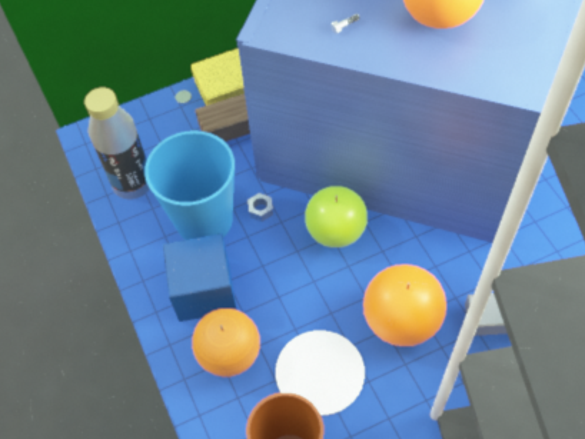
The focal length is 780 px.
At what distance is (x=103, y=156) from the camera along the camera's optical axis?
0.816 m

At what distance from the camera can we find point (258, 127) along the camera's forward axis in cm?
80.1

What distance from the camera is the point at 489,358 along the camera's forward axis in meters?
0.606

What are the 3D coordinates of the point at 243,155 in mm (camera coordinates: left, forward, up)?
(57, 908, 75)

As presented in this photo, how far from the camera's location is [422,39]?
27.37 inches

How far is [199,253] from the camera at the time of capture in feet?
2.531

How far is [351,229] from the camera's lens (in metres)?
0.797

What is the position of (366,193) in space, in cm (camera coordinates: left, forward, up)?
(-7.9, 83.5, 2.8)

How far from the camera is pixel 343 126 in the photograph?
2.466 feet

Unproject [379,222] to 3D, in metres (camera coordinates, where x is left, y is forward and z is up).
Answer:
(-0.095, 0.853, -0.003)

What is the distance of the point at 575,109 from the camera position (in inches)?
36.27

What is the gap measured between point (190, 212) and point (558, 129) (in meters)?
0.467

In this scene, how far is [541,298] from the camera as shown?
47.5 centimetres
